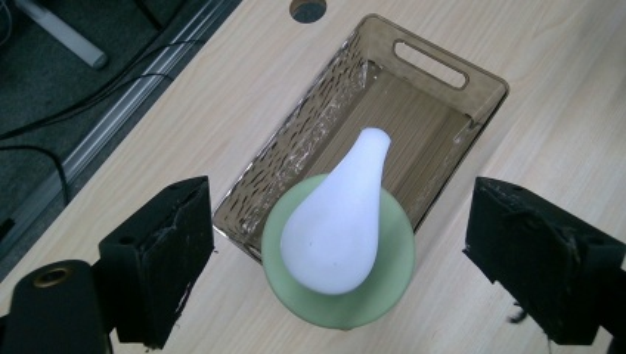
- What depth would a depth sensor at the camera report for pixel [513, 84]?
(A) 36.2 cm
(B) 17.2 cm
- A
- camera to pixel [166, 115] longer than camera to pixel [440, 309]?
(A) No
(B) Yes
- B
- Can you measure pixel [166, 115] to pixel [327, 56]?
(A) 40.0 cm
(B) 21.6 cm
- B
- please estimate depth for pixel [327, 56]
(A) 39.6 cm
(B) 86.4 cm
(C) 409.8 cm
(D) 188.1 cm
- A
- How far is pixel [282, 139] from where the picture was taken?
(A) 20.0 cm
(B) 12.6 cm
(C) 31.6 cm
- C
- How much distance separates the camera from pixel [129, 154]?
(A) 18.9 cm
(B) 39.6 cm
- B
